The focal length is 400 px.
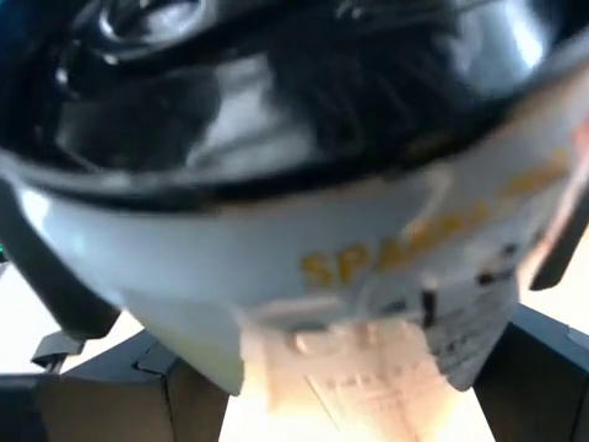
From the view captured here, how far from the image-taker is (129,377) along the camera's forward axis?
0.190ft

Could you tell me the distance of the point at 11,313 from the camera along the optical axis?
1.598 ft

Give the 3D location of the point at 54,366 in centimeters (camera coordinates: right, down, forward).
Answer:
(-23.2, 14.1, 39.3)

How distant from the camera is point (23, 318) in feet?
1.539

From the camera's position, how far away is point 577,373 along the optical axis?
0.189 feet

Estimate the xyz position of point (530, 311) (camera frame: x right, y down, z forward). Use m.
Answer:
(0.050, 0.019, 0.081)

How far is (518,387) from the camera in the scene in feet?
0.239

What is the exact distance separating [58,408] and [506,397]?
0.255 ft

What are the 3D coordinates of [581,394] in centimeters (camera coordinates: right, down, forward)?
(4.3, 2.6, 5.7)

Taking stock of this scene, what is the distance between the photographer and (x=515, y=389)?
0.242ft

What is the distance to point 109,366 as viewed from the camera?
0.062 metres

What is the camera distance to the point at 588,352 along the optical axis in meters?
0.061

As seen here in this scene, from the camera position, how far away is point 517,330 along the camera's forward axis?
0.240ft
